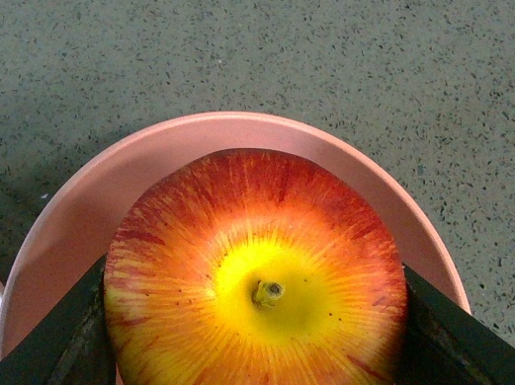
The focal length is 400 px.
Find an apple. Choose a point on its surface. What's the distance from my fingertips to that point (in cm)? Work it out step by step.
Where the fingertips would meet: at (239, 259), depth ≈ 10.2 cm
Apple: at (256, 289), depth ≈ 7.7 cm
Forward = object depth - fingertip depth = 7.7 - 10.2 = -2.5 cm
Right of the fingertips ≈ 0.1 cm
Down from the fingertips ≈ 0.1 cm
Straight-line distance = √(forward² + right² + down²) = √((-2.5)² + 0.1² + 0.1²) = 2.5 cm
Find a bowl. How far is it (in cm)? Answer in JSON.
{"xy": [71, 234], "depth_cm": 11.8}
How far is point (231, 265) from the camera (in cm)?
7.7
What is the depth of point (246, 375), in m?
0.07
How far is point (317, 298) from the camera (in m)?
0.07
